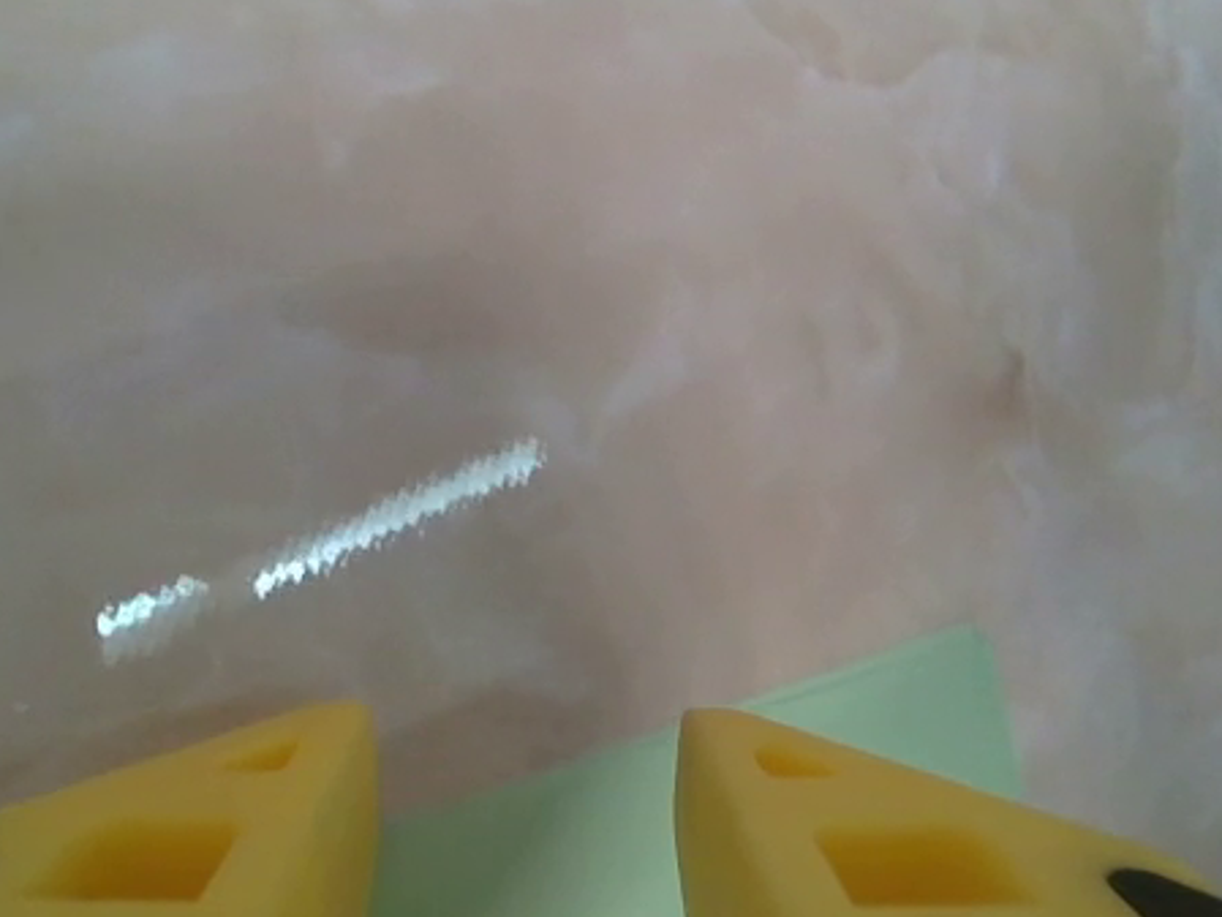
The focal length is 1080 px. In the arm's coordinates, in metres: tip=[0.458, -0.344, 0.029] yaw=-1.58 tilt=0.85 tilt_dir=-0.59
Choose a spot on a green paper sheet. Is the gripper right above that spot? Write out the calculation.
Green paper sheet: pixel (526, 899)
Going straight down, the gripper lands at: (467, 743)
Error right in the image ≈ 0.007 m
Error up in the image ≈ -0.015 m
Image right, in the arm's axes = (cos(yaw), sin(yaw)) = (cos(-1.58), sin(-1.58)) = (-0.009, -1.000)
Image up, in the arm's axes = (-sin(yaw), cos(yaw)) = (1.000, -0.009)
Move = error right × image right + error up × image up = 0.007 × (-0.009, -1.000) + (-0.015) × (1.000, -0.009) = (-0.015, -0.007) m
Target = tip + move = (0.458, -0.344) + (-0.015, -0.007) = (0.443, -0.351) m
Length of the move = √((-0.015)² + (-0.007)²) = 0.017 m
Lined up (within 0.02 m)? 0.017 < 0.02, so yes
